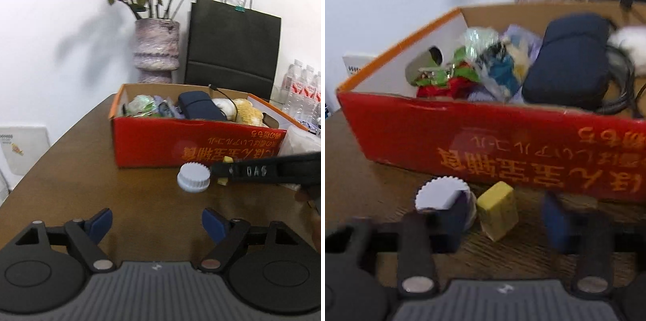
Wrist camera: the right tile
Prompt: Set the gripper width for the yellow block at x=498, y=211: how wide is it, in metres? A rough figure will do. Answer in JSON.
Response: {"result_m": 0.03}

